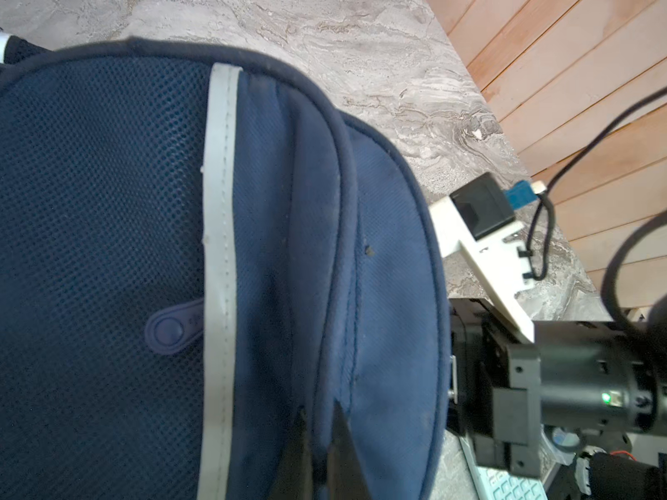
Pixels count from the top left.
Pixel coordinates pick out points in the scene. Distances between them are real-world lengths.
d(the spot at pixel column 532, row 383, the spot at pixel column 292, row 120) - 6.1 inches
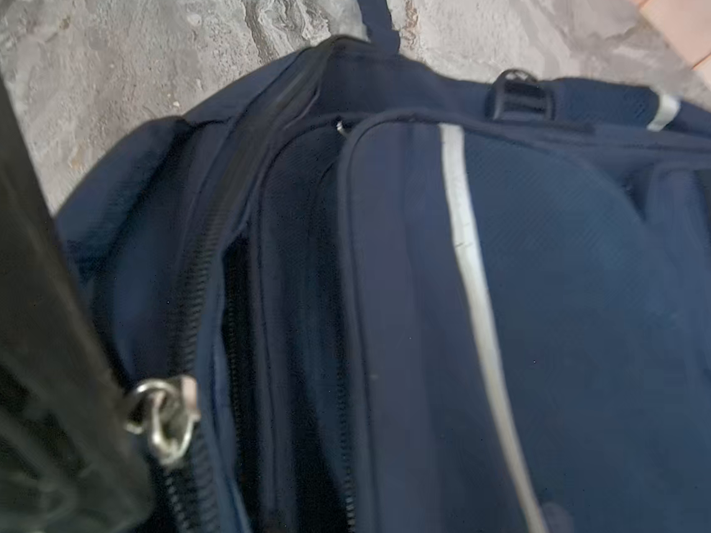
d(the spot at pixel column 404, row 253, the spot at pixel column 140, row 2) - 10.0 inches
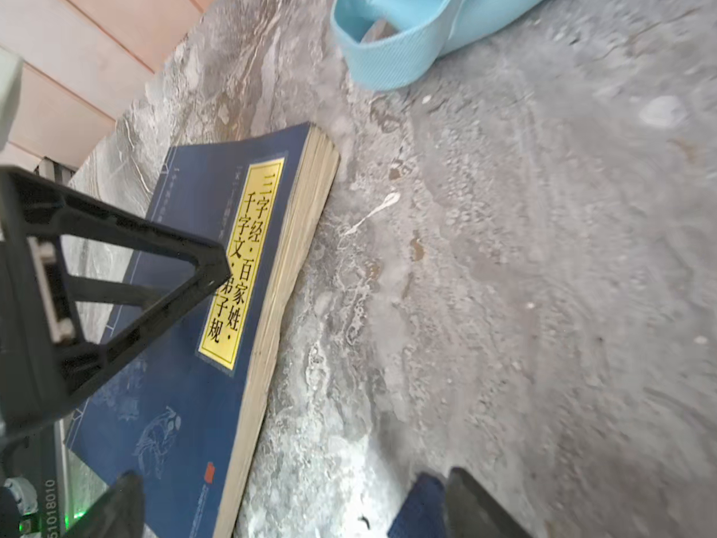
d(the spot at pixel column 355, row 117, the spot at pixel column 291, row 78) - 2.2 inches
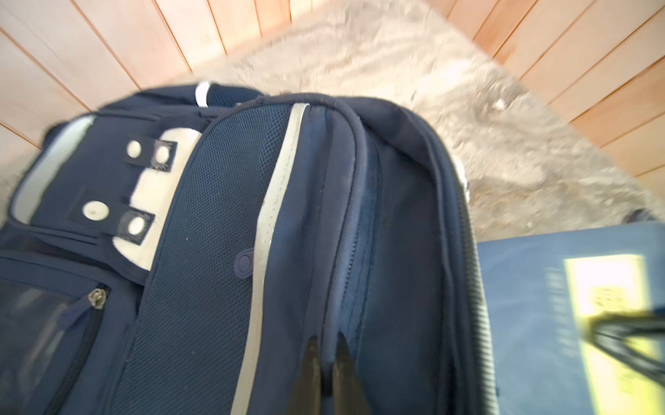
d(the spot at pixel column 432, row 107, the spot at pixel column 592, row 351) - 13.1 inches
